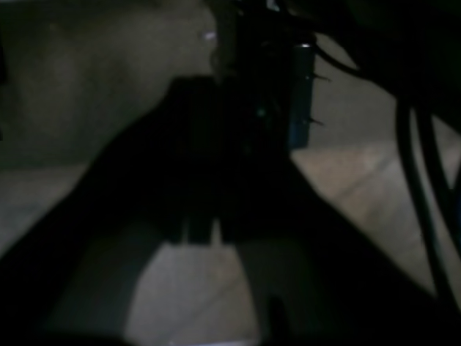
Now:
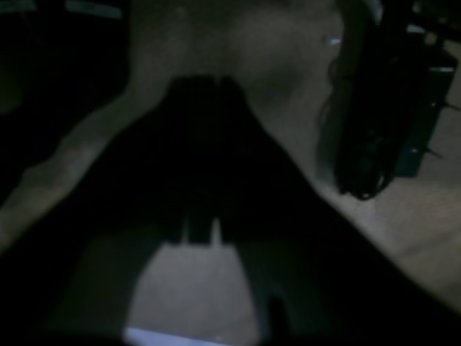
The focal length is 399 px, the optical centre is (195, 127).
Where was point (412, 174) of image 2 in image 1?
[304, 145]
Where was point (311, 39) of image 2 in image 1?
[187, 36]
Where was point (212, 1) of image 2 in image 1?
[84, 13]
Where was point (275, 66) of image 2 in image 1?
[159, 67]
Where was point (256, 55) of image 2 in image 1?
[139, 59]
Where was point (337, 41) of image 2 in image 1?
[212, 35]
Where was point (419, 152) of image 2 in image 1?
[307, 123]
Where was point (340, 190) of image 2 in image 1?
hidden
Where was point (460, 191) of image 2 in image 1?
[349, 150]
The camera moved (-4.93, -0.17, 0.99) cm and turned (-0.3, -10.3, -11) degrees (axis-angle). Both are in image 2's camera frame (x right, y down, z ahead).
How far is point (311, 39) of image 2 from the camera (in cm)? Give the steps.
Match in image 1: (187, 36)
Lens distortion: small
Without the rotation = (187, 36) rotated by (0.3, 10.3, 11) degrees = (277, 39)
Disparity in x = 277 - 311 = -34 px
Pixels from centre = 277 - 195 = 82 px
Depth = (focal length · move right - pixels from centre · move ahead) / disparity = (399 · (-4.93) - 82 · 0.99) / (-34) = (-1967.07 - 81.18) / (-34) = -2048.25 / (-34) = 60.2 cm
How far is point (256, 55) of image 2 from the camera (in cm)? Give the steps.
Match in image 1: (139, 59)
Lens distortion: small
Without the rotation = (139, 59) rotated by (0.3, 10.3, 11) degrees = (225, 55)
Disparity in x = 225 - 256 = -31 px
Pixels from centre = 225 - 195 = 30 px
Depth = (focal length · move right - pixels from centre · move ahead) / disparity = (399 · (-4.93) - 30 · 0.99) / (-31) = (-1967.07 - 29.7) / (-31) = -1996.77 / (-31) = 64.4 cm
